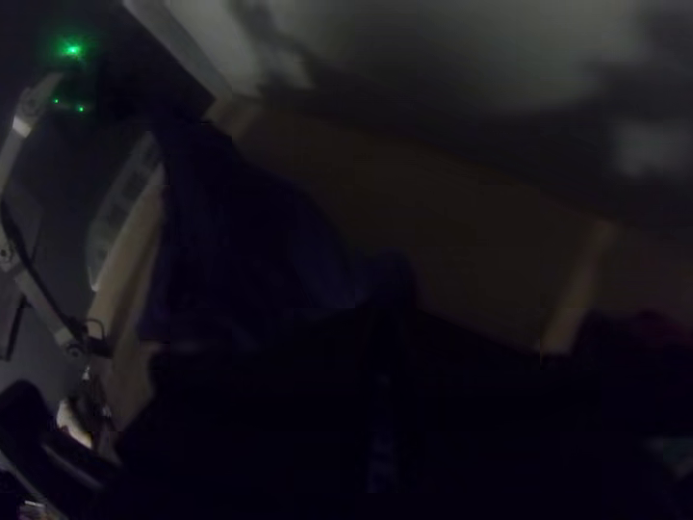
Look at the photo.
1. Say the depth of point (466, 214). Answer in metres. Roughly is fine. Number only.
0.32
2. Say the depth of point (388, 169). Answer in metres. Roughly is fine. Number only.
0.39
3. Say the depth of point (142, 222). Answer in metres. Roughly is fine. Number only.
0.71
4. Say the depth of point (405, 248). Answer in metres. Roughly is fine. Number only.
0.34
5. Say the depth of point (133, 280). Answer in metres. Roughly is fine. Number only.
0.63
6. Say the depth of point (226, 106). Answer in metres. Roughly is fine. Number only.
0.71
